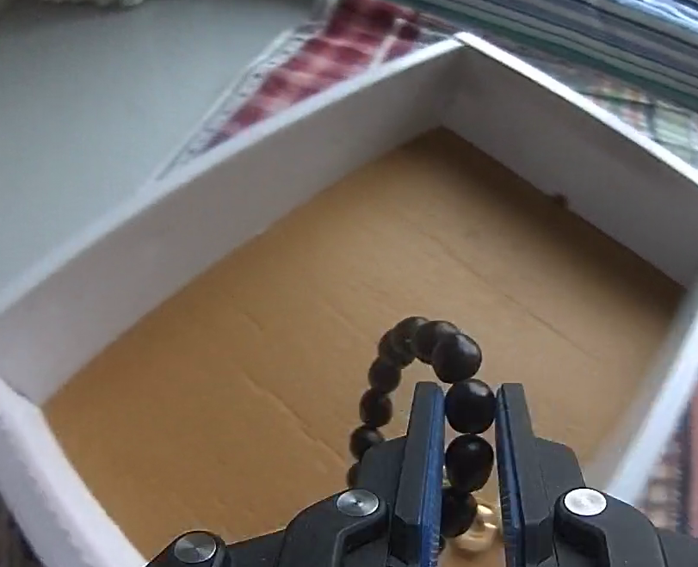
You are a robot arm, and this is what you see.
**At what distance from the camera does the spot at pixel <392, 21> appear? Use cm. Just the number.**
62.6

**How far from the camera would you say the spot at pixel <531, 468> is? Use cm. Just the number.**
8.9

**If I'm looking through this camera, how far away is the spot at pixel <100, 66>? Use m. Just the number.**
0.583

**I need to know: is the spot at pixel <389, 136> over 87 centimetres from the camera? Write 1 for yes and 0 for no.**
0

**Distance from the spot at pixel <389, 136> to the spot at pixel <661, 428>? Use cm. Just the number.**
34.1

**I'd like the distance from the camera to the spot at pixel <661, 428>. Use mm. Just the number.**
229

